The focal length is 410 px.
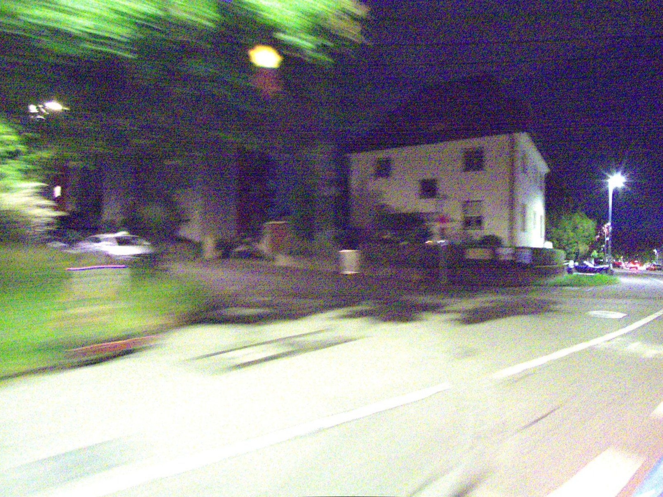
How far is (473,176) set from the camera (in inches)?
822

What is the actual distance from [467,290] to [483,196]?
25.2 feet

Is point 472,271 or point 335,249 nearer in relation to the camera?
point 472,271

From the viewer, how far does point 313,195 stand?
72.1ft

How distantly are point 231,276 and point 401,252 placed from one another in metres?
7.38

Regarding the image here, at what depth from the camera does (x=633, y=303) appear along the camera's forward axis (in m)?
11.8

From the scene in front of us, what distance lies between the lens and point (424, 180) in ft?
80.7

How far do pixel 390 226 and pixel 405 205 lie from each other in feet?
4.21

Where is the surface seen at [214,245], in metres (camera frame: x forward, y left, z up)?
(26.45, 7.39, 0.19)

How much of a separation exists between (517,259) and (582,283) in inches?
132

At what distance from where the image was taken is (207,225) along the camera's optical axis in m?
34.8

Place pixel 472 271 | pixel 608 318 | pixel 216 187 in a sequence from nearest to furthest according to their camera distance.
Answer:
pixel 608 318, pixel 472 271, pixel 216 187

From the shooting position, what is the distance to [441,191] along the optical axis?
2183 centimetres

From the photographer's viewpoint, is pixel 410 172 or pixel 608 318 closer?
pixel 608 318

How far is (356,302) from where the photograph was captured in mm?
10380

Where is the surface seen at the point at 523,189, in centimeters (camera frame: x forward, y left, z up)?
(2040, -973, 289)

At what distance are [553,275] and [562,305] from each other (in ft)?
29.8

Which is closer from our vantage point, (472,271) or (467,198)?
(472,271)

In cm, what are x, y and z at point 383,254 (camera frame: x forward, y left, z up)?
(1885, -242, -27)

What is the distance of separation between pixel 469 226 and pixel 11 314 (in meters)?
19.5

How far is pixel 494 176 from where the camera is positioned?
20274mm

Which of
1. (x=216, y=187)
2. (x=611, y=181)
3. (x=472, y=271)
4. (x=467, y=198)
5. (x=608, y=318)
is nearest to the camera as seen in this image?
(x=608, y=318)

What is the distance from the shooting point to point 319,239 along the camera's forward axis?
2279cm
